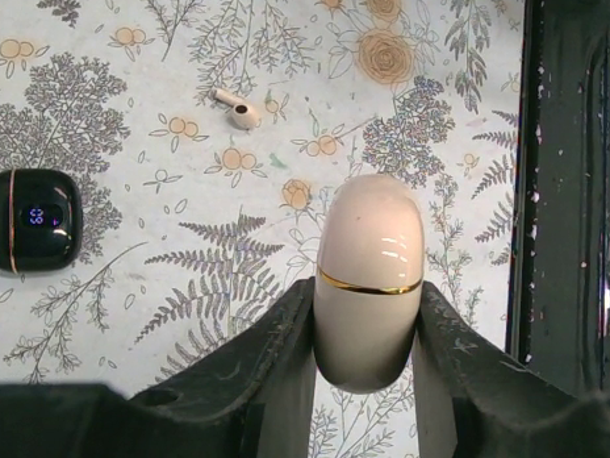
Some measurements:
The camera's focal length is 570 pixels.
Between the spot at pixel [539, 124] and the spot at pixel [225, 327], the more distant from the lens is the spot at pixel [539, 124].
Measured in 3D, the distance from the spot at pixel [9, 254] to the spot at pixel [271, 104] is 6.5 inches.
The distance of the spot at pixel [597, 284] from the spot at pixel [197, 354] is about 11.1 inches.
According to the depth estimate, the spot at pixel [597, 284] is 15.4 inches from the camera.
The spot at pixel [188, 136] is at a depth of 13.5 inches.
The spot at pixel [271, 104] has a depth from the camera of 14.1 inches.
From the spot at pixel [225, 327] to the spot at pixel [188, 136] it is 4.5 inches.
